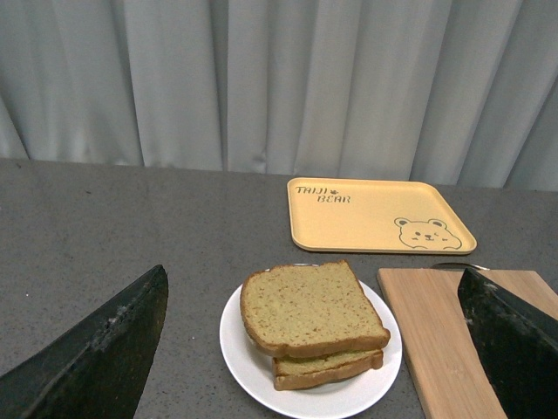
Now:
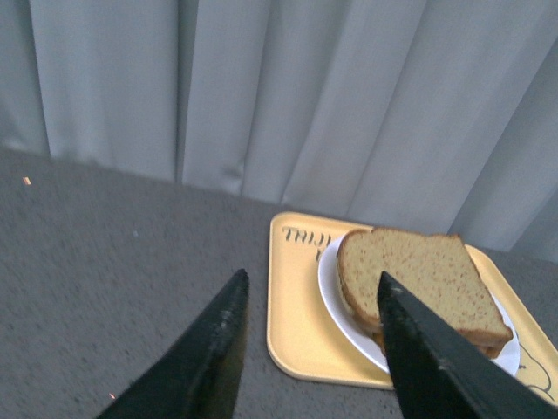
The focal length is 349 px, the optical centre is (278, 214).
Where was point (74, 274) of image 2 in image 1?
[184, 221]
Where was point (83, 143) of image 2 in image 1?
[164, 155]
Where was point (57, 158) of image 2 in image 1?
[149, 167]
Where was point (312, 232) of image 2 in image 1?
[314, 187]
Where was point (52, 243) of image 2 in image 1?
[167, 209]
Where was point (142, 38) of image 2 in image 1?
[196, 86]
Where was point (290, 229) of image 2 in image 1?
[300, 187]
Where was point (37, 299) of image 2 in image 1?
[171, 232]
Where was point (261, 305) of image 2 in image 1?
[288, 224]
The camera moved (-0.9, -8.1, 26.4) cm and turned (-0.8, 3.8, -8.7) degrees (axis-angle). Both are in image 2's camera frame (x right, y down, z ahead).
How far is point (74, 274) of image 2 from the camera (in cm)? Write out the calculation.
Same point in image 1: (184, 221)
Lens distortion: small
Without the rotation = (184, 221) rotated by (0.8, -3.8, 8.7) degrees = (159, 200)
Disparity in x = 159 - 74 = 85 px
Pixels from centre = 159 - 278 = -119 px
Depth = (focal length · move right - pixels from centre · move ahead) / disparity = (349 · (-0.9) - (-119) · 26.4) / 85 = (-314.1 - (-3141.6)) / 85 = 2827.5 / 85 = 33.3 cm
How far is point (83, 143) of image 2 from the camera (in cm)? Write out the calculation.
Same point in image 1: (164, 155)
Lens distortion: small
Without the rotation = (164, 155) rotated by (0.8, -3.8, 8.7) degrees = (149, 130)
Disparity in x = 149 - 83 = 66 px
Pixels from centre = 149 - 278 = -129 px
Depth = (focal length · move right - pixels from centre · move ahead) / disparity = (349 · (-0.9) - (-129) · 26.4) / 66 = (-314.1 - (-3405.6)) / 66 = 3091.5 / 66 = 46.8 cm
